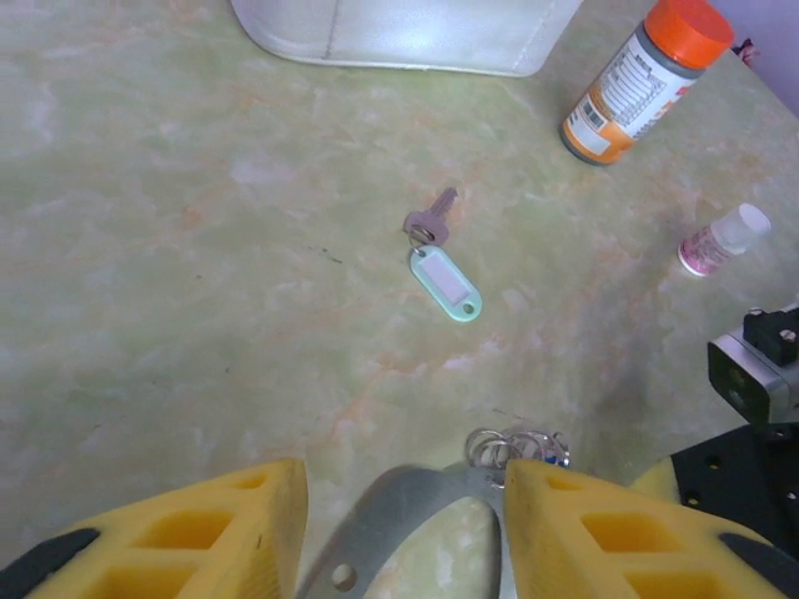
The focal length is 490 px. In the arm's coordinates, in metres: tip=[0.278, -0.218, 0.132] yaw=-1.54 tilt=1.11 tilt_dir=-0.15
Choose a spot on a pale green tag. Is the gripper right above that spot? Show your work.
Pale green tag: pixel (446, 281)
Spot straight below the gripper: (304, 528)
Error right in the picture: about 0.062 m
Error up in the picture: about 0.125 m
Picture right, in the arm's axes = (cos(yaw), sin(yaw)) = (cos(-1.54), sin(-1.54)) = (0.031, -1.000)
Picture up, in the arm's axes = (-sin(yaw), cos(yaw)) = (1.000, 0.031)
Move = error right * picture right + error up * picture up = 0.062 * (0.031, -1.000) + 0.125 * (1.000, 0.031) = (0.127, -0.058) m
Target = tip + move = (0.278, -0.218) + (0.127, -0.058) = (0.405, -0.276) m
Distance to move = sqrt(0.127^2 + (-0.058)^2) = 0.140 m
Lined up (within 0.02 m)? 0.140 >= 0.02, so no
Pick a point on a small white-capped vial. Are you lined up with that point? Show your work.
Small white-capped vial: pixel (722, 241)
Spot straight below the gripper: (304, 528)
Error right in the picture: about 0.252 m
Error up in the picture: about 0.184 m
Picture right, in the arm's axes = (cos(yaw), sin(yaw)) = (cos(-1.54), sin(-1.54)) = (0.031, -1.000)
Picture up, in the arm's axes = (-sin(yaw), cos(yaw)) = (1.000, 0.031)
Move = error right * picture right + error up * picture up = 0.252 * (0.031, -1.000) + 0.184 * (1.000, 0.031) = (0.192, -0.246) m
Target = tip + move = (0.278, -0.218) + (0.192, -0.246) = (0.470, -0.464) m
Distance to move = sqrt(0.192^2 + (-0.246)^2) = 0.312 m
Lined up (within 0.02 m)? 0.312 >= 0.02, so no
